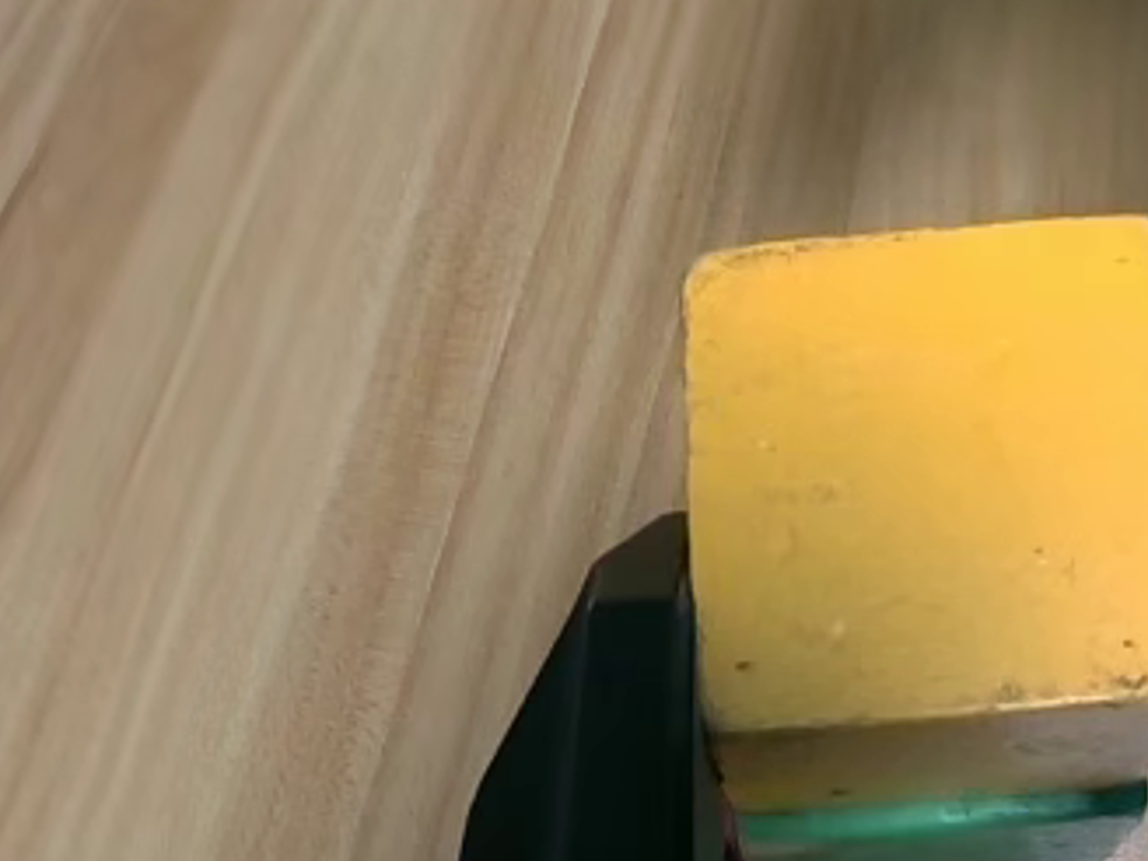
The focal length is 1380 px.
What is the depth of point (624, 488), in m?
0.226
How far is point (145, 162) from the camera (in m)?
0.256
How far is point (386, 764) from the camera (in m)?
0.209
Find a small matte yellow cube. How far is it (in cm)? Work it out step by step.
Location: (953, 547)
Edges: (928, 231), (977, 792)
Apparent span = √((977 - 928)² + (792 - 231)²) = 563 px
Real span ≈ 4.7 cm
Depth = focal length · real span / apparent span = 1380 · 4.7 / 563 = 11.5 cm
